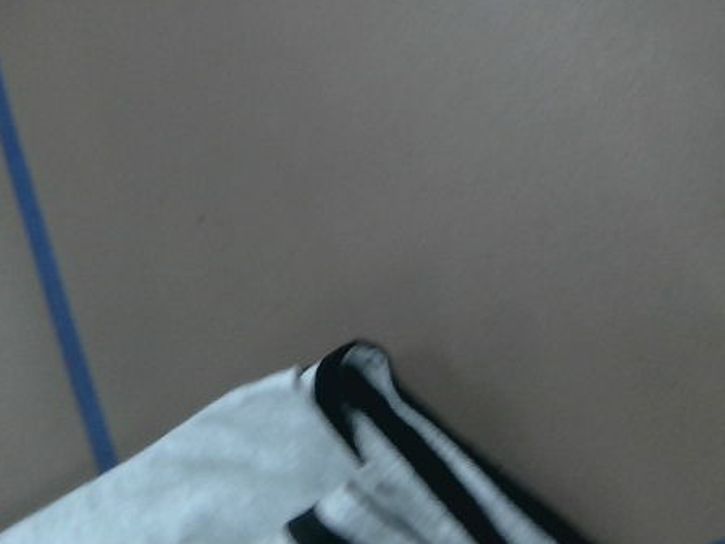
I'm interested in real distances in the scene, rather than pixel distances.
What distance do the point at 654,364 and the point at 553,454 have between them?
1.77 inches

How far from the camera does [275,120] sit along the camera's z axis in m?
0.30

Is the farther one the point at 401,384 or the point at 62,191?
the point at 62,191

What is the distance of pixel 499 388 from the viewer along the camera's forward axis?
259 millimetres

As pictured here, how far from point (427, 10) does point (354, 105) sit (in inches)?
1.88

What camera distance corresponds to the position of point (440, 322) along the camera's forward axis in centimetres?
26.9

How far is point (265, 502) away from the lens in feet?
0.88

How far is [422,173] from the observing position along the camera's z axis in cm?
28.2

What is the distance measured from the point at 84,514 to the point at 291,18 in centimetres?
21.3

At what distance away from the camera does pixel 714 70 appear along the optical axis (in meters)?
0.26

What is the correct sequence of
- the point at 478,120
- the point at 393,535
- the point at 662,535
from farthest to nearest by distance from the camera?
the point at 478,120, the point at 393,535, the point at 662,535

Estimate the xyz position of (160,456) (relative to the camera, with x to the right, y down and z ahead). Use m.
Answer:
(-0.074, 0.068, 0.277)

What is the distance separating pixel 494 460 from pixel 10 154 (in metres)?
0.25

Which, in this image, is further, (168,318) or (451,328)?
(168,318)

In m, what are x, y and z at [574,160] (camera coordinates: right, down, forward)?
(0.076, -0.040, 0.267)

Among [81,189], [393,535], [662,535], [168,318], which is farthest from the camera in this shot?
[81,189]

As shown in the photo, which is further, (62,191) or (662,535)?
(62,191)

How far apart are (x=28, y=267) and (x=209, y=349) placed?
97 mm

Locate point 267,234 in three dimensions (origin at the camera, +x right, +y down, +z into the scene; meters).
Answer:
(-0.038, -0.015, 0.296)

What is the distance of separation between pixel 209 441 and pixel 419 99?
15.1 cm

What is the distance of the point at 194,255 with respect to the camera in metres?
0.30

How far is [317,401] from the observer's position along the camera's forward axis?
0.27m

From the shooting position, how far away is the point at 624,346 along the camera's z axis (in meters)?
0.25
